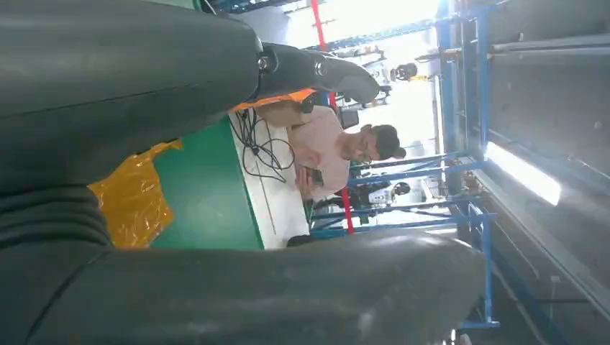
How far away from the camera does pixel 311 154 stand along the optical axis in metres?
1.548

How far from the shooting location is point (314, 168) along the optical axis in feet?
5.185

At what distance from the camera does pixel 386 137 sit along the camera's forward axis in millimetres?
1438

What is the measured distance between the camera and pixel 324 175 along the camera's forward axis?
64.41 inches

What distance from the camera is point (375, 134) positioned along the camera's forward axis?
145.2 centimetres

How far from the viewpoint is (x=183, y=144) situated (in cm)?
61.1

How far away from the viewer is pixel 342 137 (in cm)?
161.6

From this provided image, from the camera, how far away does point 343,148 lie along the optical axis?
1.601m

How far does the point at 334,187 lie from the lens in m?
1.694
